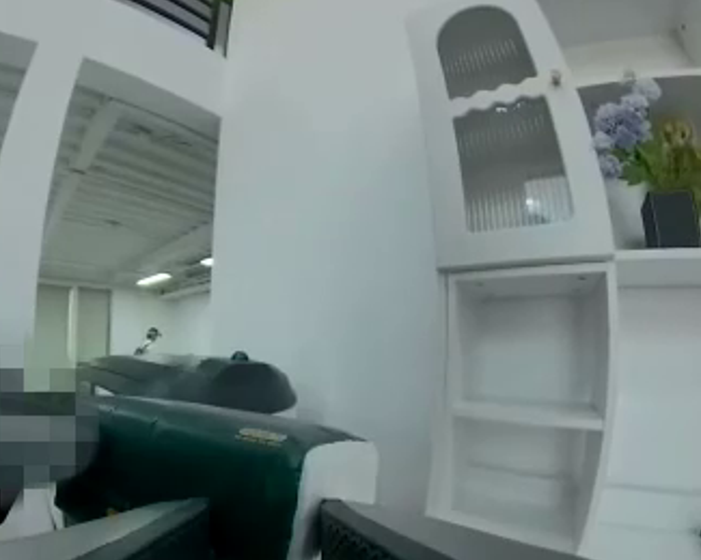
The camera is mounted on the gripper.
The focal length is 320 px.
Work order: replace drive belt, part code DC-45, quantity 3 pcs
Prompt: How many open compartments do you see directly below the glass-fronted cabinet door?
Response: Two compartments

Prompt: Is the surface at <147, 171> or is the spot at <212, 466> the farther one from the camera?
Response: surface at <147, 171>

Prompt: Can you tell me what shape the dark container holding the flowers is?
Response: The dark container is box-shaped with flat sides.

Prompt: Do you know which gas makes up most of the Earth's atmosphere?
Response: Nitrogen

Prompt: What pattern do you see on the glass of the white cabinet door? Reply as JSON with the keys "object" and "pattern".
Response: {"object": "cabinet door glass", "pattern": "vertical ribs"}

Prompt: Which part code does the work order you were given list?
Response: DC-45

